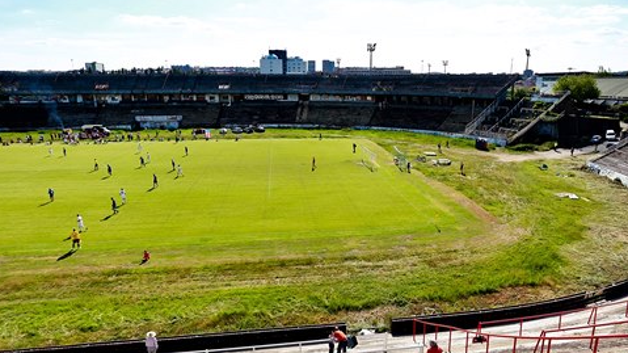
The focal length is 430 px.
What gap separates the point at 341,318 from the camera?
17288 millimetres

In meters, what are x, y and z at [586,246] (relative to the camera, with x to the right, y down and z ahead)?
(15.52, 3.95, 23.48)

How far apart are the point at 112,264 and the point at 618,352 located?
21310 millimetres

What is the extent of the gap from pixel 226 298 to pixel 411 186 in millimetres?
22154

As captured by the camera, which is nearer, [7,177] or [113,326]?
[113,326]

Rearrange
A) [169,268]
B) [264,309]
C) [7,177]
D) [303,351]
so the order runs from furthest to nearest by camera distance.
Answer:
[7,177]
[169,268]
[264,309]
[303,351]

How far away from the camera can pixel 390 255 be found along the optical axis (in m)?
22.6

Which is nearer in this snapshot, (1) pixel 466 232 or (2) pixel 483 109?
(1) pixel 466 232

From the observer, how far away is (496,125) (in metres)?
67.1

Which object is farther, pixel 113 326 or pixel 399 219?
pixel 399 219

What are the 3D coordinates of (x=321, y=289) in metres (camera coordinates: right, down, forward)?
(0.38, 5.06, 19.27)

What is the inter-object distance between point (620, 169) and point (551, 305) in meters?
32.9

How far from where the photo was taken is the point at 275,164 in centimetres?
4634

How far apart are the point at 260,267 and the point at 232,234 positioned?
4.87 m

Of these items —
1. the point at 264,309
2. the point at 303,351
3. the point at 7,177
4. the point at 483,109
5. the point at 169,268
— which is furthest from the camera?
the point at 483,109

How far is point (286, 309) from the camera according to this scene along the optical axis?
1789cm

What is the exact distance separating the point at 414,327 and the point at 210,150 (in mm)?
45017

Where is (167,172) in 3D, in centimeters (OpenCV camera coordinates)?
(-1391, -34, 4231)

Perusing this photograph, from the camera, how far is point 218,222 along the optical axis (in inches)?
1091

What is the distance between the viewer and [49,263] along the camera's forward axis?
22390mm

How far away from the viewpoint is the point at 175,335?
1644cm

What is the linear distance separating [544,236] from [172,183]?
29.1 meters

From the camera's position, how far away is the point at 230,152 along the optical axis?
5414 cm
